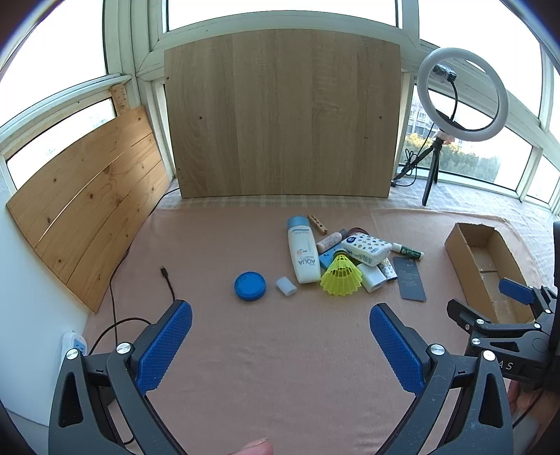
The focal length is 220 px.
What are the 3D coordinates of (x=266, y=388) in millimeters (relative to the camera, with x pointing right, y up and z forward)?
(-18, -194, 228)

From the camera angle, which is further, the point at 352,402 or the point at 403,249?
the point at 403,249

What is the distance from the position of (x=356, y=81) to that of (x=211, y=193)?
445mm

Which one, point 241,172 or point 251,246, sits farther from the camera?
point 241,172

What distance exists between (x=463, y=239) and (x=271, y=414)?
1.451 feet

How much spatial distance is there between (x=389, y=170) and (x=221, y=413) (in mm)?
589

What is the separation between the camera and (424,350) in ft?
0.202

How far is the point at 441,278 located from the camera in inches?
12.93

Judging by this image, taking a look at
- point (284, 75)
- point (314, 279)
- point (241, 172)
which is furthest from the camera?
point (241, 172)

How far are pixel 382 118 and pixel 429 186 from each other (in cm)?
23.2

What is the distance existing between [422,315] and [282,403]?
0.834 feet

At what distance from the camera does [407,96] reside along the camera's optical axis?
0.396m

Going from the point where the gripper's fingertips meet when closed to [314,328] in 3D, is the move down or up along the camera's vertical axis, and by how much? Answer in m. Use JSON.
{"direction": "down", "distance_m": 0.095}

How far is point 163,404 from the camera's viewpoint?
0.647 ft

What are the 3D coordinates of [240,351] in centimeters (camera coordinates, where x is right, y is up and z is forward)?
(-5.6, -15.8, 26.5)

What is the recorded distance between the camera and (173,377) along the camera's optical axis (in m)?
0.229

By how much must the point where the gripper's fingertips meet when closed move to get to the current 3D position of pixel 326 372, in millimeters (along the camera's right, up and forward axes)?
(60, -143, 111)

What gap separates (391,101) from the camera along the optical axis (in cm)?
37.2

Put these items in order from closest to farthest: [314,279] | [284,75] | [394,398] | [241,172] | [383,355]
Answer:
[394,398]
[383,355]
[314,279]
[284,75]
[241,172]

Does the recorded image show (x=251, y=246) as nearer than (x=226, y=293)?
No

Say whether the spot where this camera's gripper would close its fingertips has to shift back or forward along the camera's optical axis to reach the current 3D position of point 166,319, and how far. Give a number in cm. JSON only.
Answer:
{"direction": "back", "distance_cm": 4.7}

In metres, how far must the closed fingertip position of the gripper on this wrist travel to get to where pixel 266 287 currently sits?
0.216

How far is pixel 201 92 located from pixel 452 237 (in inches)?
24.99

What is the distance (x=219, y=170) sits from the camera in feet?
1.615

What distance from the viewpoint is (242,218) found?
0.466 meters

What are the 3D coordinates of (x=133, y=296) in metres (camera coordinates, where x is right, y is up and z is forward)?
(-0.275, -0.109, 0.321)

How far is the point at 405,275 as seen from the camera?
0.342 metres
